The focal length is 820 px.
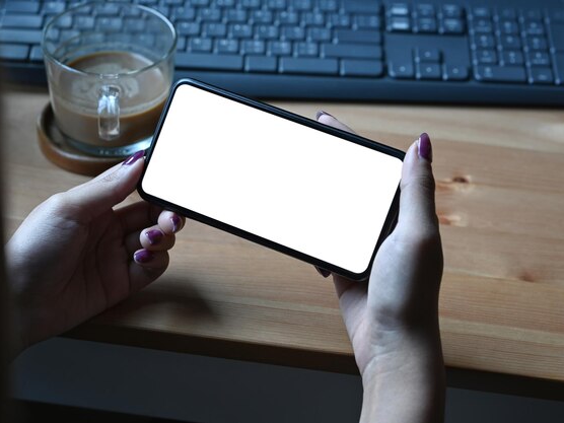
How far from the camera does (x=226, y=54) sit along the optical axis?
2.56ft

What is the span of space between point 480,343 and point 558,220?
15cm

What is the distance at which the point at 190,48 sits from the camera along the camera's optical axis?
79 cm

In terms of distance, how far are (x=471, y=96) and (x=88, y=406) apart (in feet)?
1.60

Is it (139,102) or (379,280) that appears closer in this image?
(379,280)

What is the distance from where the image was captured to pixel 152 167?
0.63 m

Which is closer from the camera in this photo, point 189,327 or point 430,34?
point 189,327

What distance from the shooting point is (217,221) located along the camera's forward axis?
624 millimetres

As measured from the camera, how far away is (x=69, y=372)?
782mm

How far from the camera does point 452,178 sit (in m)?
0.73

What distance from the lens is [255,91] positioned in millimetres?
771

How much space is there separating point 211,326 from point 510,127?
35cm

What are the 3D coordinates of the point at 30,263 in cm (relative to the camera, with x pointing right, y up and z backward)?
(-19, -4, -61)

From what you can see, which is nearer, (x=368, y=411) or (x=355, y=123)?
(x=368, y=411)

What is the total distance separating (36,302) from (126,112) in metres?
0.18

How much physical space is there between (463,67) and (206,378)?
38 centimetres

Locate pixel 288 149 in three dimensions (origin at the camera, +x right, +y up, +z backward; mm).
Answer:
(5, 47, -627)

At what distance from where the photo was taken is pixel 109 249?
666 mm

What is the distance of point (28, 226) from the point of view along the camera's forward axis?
0.61 m

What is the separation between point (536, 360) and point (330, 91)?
311mm

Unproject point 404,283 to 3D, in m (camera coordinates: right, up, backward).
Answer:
(0.09, -0.05, -0.58)
